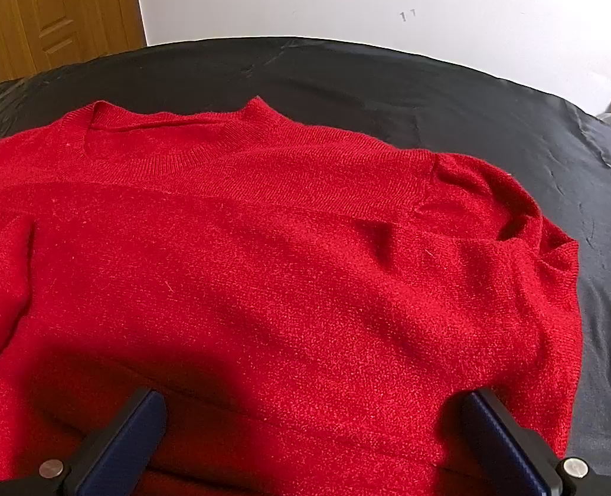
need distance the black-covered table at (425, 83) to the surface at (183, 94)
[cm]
21
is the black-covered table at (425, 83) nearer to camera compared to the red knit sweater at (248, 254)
No.
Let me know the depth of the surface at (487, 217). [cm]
15
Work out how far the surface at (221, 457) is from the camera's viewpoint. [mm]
88
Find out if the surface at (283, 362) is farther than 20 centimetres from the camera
No.
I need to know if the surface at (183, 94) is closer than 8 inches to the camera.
No.
